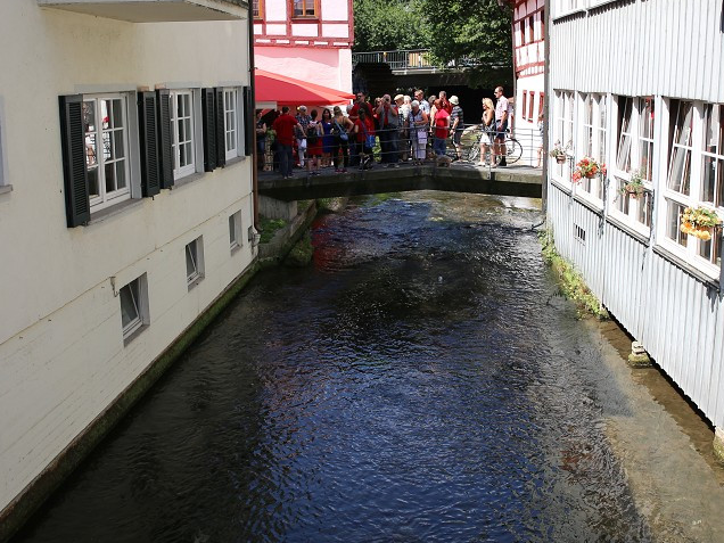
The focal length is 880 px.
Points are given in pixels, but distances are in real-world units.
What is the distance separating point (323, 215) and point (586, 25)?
1159cm

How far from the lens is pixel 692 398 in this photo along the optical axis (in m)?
8.75

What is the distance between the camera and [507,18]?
137 ft

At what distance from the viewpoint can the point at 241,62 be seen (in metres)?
15.6

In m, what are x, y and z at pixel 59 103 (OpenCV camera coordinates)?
(-2.78, -1.55, 8.13)

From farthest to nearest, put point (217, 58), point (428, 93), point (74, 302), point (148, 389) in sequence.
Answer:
point (428, 93), point (217, 58), point (148, 389), point (74, 302)

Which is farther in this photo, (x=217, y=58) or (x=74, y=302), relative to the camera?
(x=217, y=58)

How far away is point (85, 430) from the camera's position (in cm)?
878

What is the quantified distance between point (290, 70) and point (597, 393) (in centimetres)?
2502

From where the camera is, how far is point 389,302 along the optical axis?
14.6 metres

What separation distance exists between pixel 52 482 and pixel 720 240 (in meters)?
6.37

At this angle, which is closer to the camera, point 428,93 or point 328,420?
point 328,420

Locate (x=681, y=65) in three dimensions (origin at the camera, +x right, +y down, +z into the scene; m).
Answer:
(3.30, -2.13, 8.94)

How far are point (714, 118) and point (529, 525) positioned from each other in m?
4.14

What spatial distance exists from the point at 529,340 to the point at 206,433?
4842 millimetres

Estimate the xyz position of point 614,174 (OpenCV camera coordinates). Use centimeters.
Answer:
(351, -135, 1212)

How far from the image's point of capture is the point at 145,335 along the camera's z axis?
10.6 metres

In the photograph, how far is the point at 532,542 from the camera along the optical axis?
693cm

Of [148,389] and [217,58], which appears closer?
[148,389]

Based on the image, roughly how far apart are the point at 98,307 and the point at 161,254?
206 cm

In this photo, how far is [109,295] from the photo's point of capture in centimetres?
947

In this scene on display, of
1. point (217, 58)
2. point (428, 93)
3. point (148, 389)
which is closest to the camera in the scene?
point (148, 389)

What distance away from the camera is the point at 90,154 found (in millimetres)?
9385
